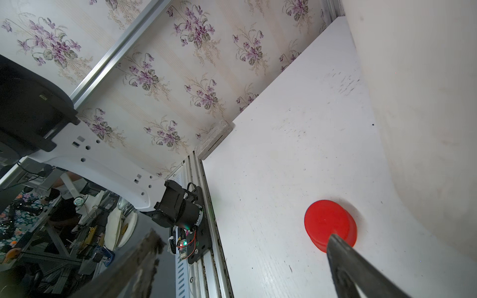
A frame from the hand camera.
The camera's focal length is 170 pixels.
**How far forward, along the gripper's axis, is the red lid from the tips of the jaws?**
4.6 inches

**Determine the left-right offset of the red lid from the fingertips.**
5.2 inches to the right

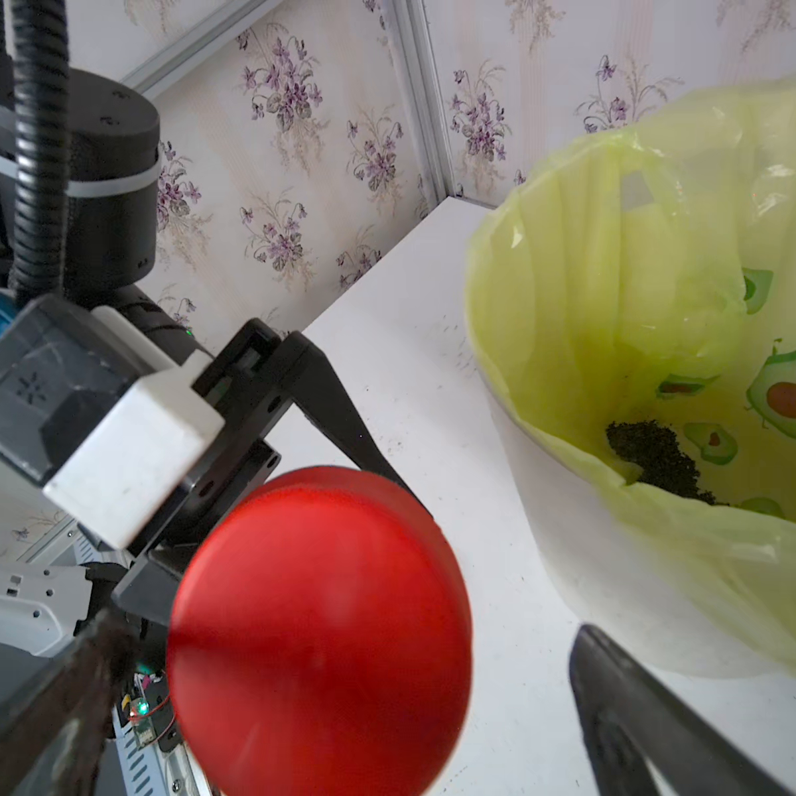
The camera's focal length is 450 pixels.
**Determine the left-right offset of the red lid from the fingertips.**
0.2 inches to the left

